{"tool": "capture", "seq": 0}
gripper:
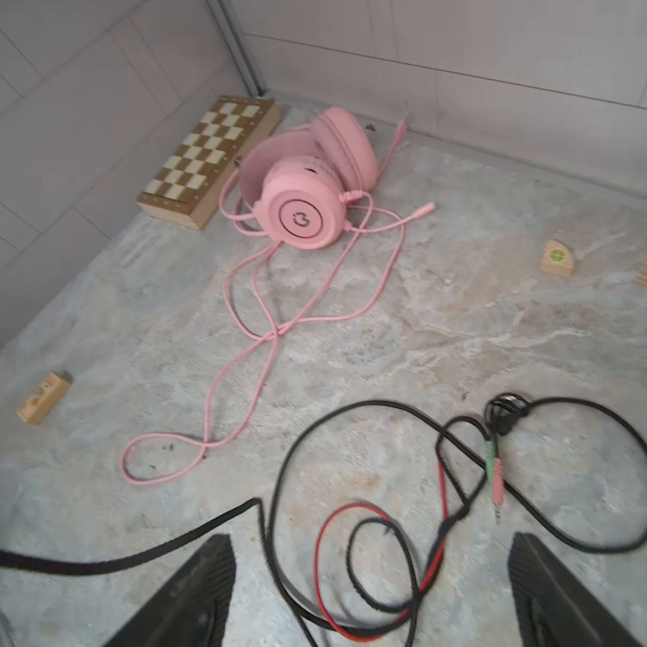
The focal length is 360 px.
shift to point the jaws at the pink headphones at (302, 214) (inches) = 2.9 left, 1.1 up
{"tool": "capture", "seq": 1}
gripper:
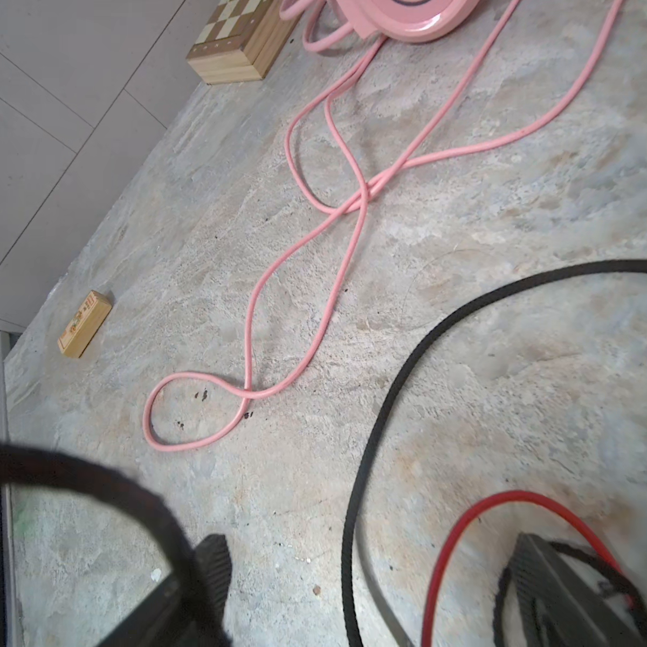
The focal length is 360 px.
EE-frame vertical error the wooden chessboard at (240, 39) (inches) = 7.0 up
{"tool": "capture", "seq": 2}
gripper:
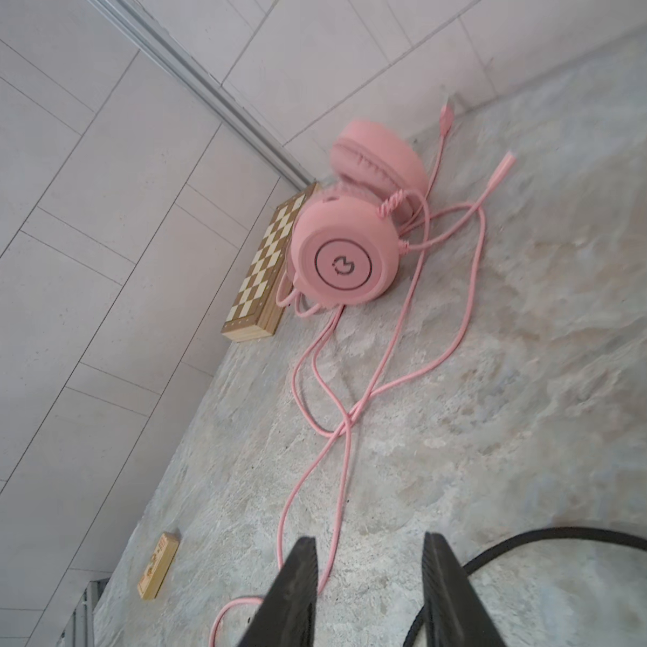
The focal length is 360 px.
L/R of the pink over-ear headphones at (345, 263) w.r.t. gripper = left
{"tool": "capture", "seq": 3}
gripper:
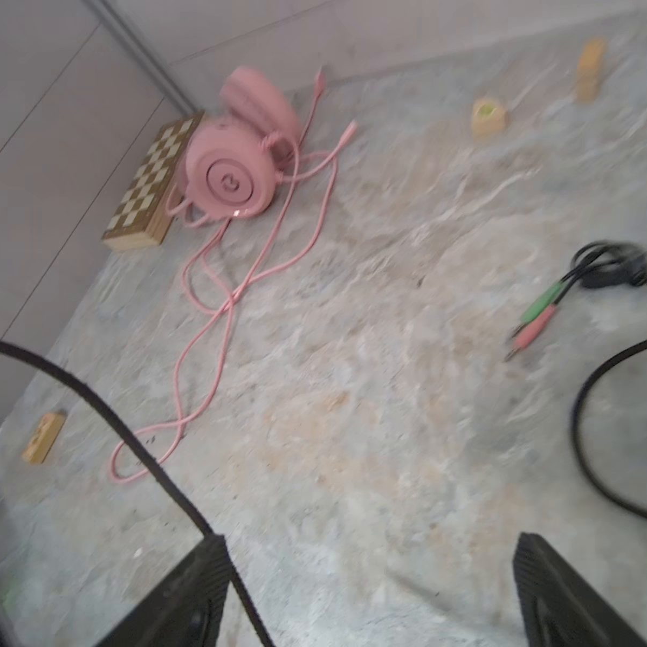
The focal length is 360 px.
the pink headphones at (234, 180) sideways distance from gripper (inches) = 5.9 left
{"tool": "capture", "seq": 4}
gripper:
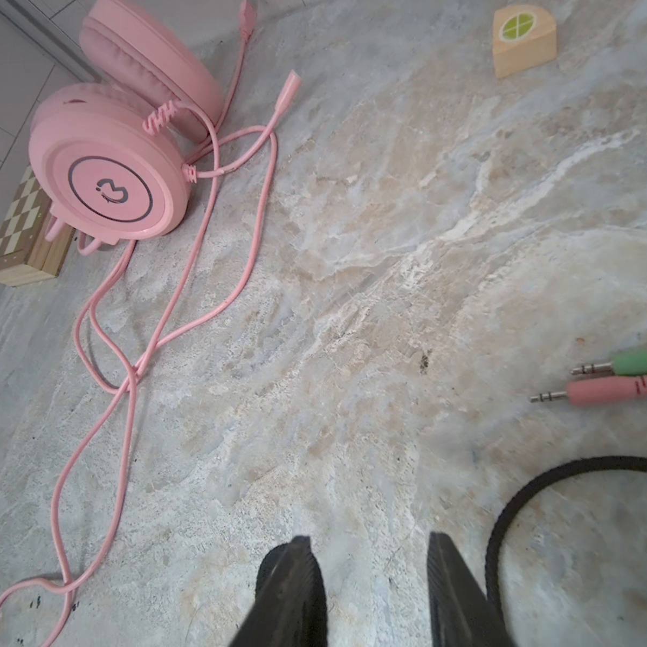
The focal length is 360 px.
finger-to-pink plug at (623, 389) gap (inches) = 4.2
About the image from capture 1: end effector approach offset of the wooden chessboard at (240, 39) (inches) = 14.8
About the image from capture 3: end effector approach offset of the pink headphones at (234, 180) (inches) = 15.7
